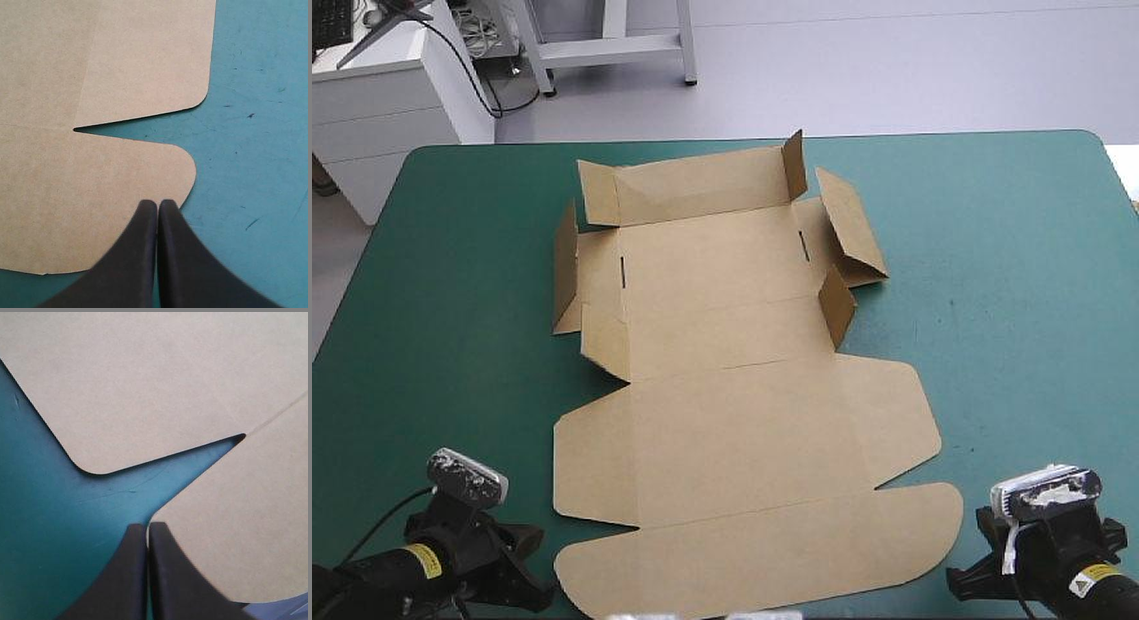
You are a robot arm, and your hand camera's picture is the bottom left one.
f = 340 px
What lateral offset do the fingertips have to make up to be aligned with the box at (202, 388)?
3.7 cm right, roughly.
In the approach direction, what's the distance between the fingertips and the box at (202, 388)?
I'd say 12.3 cm.
